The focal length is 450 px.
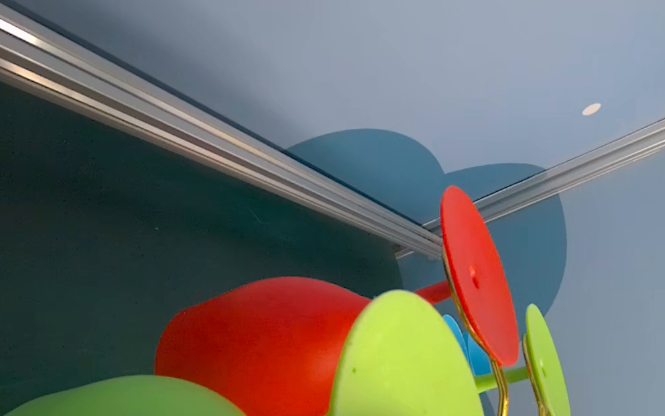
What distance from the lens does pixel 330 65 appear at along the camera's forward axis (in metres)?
0.456

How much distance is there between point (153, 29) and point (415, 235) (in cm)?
51.9

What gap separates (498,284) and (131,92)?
301 mm

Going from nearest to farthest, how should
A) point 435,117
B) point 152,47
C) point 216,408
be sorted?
point 216,408 → point 152,47 → point 435,117

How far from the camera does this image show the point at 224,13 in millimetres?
387

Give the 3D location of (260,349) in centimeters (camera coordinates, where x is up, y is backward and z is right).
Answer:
(-6.3, -21.2, -3.3)

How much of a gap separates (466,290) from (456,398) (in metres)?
0.053

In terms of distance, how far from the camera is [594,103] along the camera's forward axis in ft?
1.991

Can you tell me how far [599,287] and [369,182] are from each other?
424 mm

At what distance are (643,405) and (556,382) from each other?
1.820ft

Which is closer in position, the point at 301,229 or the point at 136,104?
the point at 136,104

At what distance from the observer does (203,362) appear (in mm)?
220

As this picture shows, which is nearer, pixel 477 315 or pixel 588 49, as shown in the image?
pixel 477 315

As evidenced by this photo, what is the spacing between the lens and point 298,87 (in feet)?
1.566

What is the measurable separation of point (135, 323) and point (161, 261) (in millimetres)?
62

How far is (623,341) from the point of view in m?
0.665

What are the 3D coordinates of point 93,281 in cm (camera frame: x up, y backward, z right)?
(-5.6, -36.9, -18.0)

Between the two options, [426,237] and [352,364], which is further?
[426,237]

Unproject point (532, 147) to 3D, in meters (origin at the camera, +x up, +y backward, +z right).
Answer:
(0.084, -0.691, 0.315)

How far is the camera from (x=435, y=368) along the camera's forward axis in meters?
0.114

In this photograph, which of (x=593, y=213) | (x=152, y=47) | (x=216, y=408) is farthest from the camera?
(x=593, y=213)

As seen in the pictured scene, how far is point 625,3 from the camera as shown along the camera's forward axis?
1.460 ft

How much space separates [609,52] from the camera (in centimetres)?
50.7
